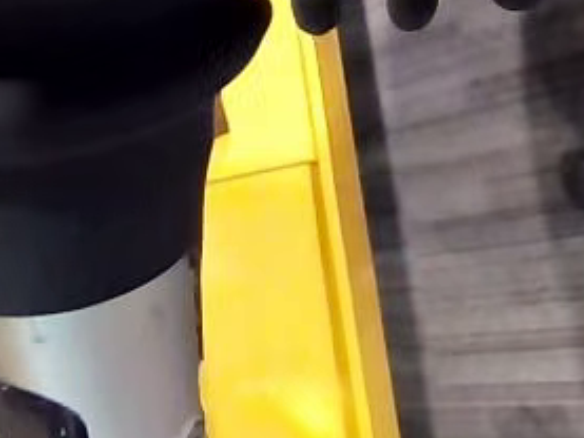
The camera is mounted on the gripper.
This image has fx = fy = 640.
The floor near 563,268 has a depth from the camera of 586 mm.
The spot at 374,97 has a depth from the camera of 669 mm.
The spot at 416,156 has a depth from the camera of 649 mm.
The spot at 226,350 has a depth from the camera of 506 mm.
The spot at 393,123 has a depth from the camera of 661 mm.
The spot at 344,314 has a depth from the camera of 468 mm.
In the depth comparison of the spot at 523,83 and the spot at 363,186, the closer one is the spot at 523,83.
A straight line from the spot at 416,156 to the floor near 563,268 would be 176 mm long.
